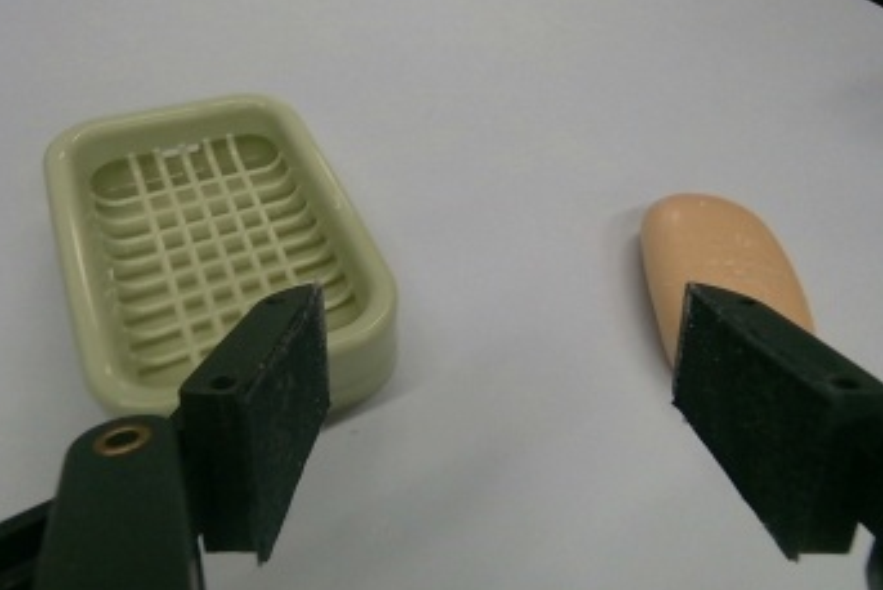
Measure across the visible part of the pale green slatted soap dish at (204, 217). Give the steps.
Real size ≈ 8.5 cm
Edge pixels: (68, 291), (370, 237)
Apparent size = sqrt((370 - 68)^2 + (291 - 237)^2) = 307 px
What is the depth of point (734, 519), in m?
0.168
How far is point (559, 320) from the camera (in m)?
0.206
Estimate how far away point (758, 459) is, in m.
0.080
